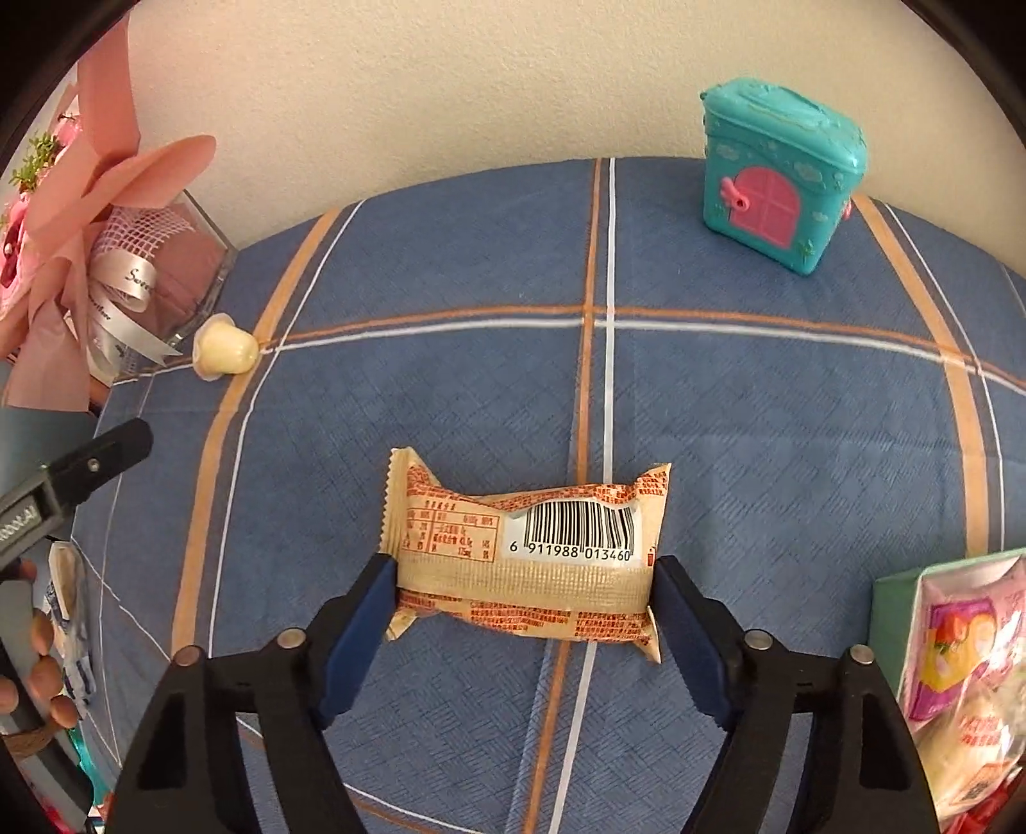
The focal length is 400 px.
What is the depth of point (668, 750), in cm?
10.2
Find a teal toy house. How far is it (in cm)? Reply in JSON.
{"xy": [780, 174], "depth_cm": 11.2}
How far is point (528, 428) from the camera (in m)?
0.152
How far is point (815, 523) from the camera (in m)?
0.114
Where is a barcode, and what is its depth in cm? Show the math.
Location: (523, 559)
Endpoints: (504, 525), (640, 537)
Apparent span = √((640 − 504)² + (537 − 525)²) = 137 px
Physical span ≈ 3.9 cm
Depth = focal length × physical span / apparent span = 400 × 3.9 / 137 = 11.4 cm
